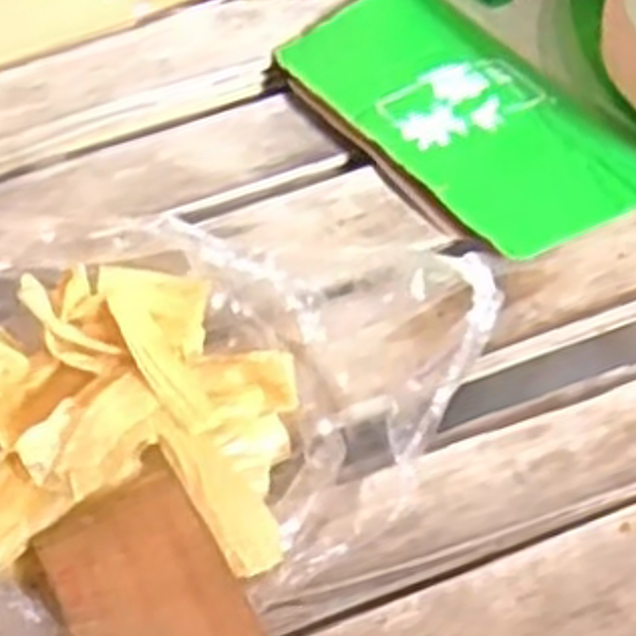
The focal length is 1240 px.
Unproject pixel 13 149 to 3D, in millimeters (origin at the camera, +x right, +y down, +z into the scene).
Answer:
(-154, -84, 628)

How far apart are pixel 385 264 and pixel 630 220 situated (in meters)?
0.169

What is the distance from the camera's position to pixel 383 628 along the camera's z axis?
429mm

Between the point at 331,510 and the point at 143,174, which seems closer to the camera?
the point at 331,510

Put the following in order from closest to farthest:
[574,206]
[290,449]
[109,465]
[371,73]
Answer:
1. [109,465]
2. [290,449]
3. [574,206]
4. [371,73]

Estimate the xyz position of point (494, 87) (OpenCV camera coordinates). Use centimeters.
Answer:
(8.5, -11.1, 61.8)

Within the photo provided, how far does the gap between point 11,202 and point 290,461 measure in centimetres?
20.9

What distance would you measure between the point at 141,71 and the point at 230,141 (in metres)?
0.067

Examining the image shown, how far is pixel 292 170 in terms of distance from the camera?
0.609 meters

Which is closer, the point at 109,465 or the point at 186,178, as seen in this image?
the point at 109,465

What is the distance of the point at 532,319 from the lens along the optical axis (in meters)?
0.533

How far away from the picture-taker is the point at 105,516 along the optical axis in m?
0.439

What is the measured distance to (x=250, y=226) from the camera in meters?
0.572

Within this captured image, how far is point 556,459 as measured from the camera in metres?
0.478

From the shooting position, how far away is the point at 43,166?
627 mm

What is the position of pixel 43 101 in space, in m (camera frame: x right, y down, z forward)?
(-0.141, -0.110, 0.643)

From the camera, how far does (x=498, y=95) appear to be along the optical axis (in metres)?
0.613

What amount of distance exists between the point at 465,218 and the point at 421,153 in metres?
0.043

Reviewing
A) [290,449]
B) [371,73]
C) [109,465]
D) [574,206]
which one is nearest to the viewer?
[109,465]

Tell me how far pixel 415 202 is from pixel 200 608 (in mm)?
239

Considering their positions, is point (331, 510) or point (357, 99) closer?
point (331, 510)

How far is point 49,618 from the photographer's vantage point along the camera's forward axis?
421 millimetres
